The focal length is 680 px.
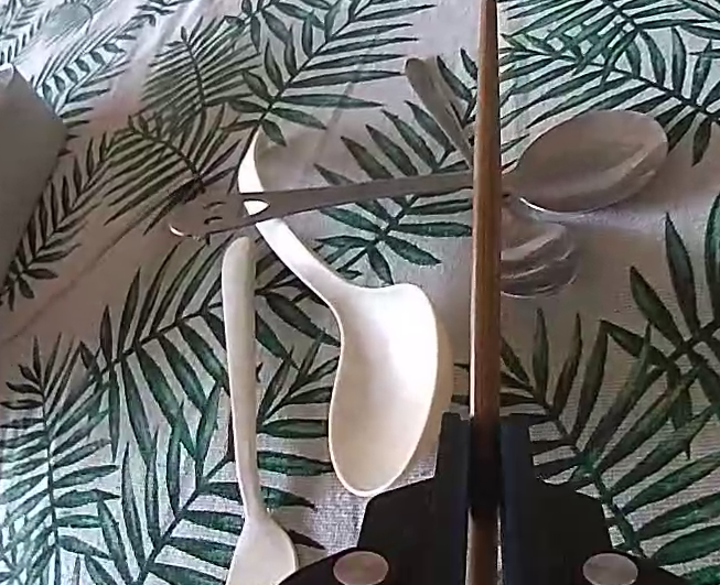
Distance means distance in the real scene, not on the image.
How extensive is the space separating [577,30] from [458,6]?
2.43 inches

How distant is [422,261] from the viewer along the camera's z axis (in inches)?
8.51

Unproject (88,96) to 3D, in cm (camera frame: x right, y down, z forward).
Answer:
(-17.2, -11.8, 38.7)

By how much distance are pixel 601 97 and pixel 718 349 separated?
10.6cm

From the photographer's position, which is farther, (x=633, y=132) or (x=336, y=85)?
(x=336, y=85)

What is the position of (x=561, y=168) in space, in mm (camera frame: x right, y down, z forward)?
(62, -39, 203)

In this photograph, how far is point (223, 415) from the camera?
0.715 ft

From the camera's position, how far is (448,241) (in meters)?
0.216

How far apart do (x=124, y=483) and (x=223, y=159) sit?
0.468 feet

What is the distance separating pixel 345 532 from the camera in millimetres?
180

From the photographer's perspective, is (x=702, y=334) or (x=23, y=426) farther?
(x=23, y=426)

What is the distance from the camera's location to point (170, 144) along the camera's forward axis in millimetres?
316

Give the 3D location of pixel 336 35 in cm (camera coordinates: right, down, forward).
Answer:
(-1.4, -12.1, 30.7)

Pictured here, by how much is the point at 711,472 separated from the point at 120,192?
0.278 m

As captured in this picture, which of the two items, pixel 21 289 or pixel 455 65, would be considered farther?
pixel 21 289

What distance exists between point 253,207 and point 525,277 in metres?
0.092

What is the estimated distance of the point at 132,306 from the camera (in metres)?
0.264

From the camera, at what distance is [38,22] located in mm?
536

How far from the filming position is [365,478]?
0.179 m

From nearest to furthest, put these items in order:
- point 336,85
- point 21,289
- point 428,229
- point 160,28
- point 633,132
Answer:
point 633,132 → point 428,229 → point 336,85 → point 21,289 → point 160,28

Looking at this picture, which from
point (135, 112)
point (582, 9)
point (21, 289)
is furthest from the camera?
point (135, 112)

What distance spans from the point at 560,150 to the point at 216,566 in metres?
0.168

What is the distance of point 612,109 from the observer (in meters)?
0.218
